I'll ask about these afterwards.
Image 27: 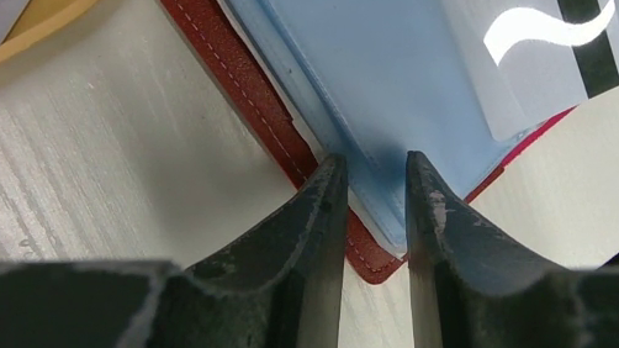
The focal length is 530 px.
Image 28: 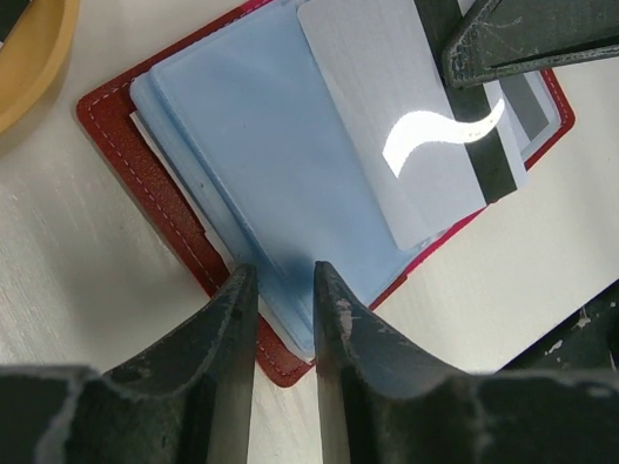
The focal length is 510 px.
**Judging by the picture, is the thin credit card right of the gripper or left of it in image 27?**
right

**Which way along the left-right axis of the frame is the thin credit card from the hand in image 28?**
right

